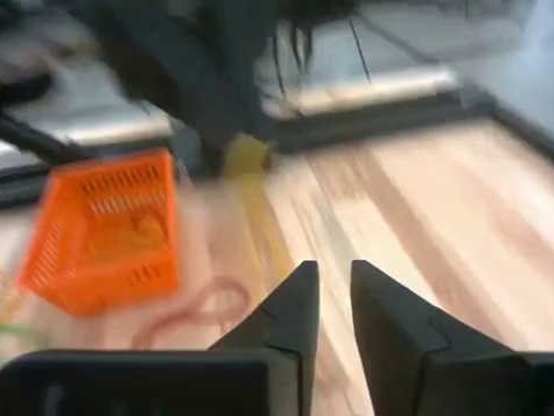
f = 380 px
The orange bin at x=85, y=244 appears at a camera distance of 362 mm.
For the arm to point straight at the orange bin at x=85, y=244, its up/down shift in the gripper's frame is 102 mm down.
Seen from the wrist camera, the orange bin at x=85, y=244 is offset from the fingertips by 219 mm to the left.
